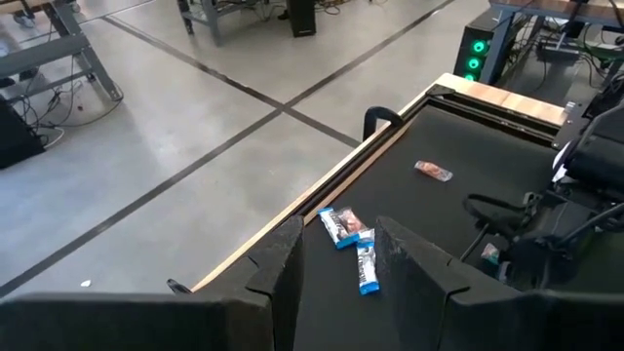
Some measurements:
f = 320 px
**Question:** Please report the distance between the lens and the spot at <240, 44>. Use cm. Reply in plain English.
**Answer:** The spot at <240, 44> has a depth from the camera of 337.8cm.

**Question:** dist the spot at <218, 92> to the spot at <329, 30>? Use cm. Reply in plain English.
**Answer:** The segment joining the spot at <218, 92> and the spot at <329, 30> has a length of 150.4cm.

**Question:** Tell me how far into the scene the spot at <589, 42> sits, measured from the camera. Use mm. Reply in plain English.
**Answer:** Along the camera's viewing axis, the spot at <589, 42> is 2173mm out.

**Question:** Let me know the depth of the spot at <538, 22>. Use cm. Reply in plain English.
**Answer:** The spot at <538, 22> has a depth from the camera of 229.2cm.

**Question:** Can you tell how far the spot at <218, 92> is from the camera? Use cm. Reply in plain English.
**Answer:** The estimated depth of the spot at <218, 92> from the camera is 273.1cm.

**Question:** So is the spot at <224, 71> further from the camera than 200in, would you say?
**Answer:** no

